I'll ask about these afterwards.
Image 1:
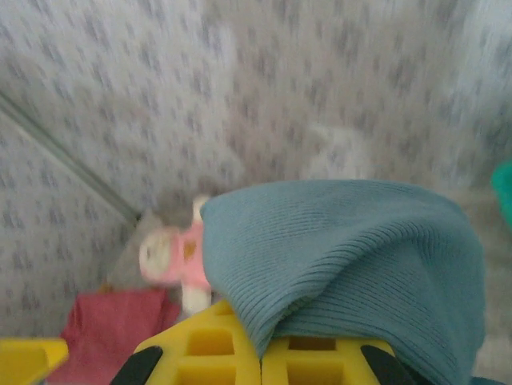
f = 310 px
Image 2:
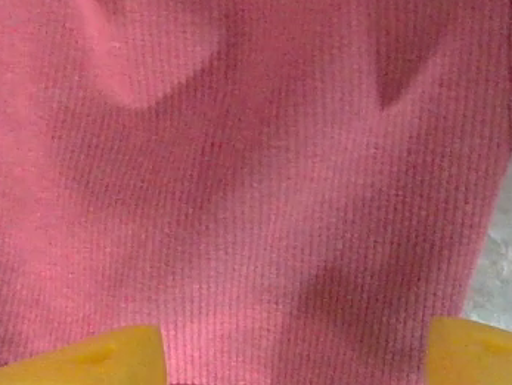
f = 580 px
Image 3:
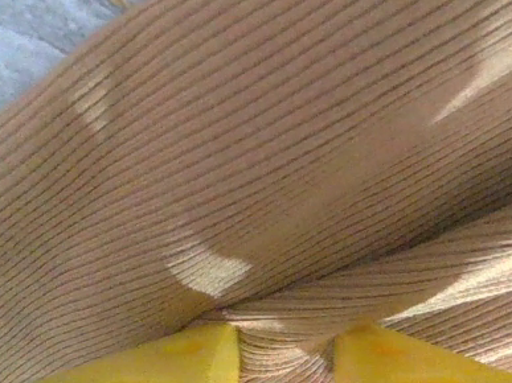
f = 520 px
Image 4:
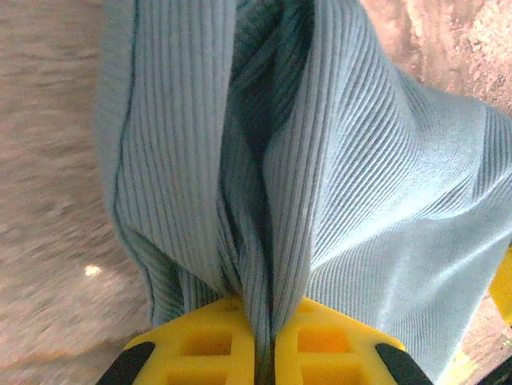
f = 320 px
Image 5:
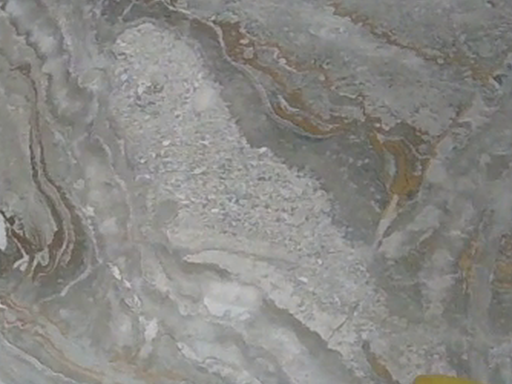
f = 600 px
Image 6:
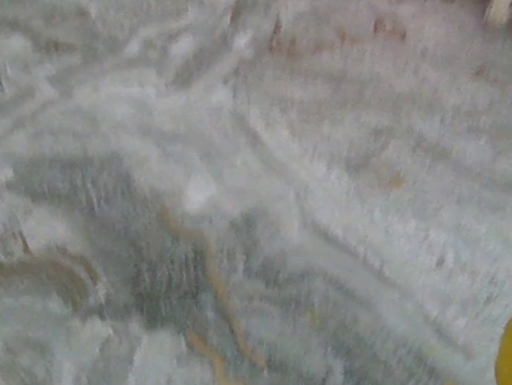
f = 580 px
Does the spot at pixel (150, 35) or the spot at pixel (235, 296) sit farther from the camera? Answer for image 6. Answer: The spot at pixel (150, 35).
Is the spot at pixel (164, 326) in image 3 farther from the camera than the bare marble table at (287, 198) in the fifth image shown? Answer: No.
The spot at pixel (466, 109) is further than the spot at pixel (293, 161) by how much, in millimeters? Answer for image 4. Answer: 48 mm.
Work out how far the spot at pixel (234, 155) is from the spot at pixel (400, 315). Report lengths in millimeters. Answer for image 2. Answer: 47 mm.
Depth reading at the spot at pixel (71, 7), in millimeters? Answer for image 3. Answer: 62 mm.
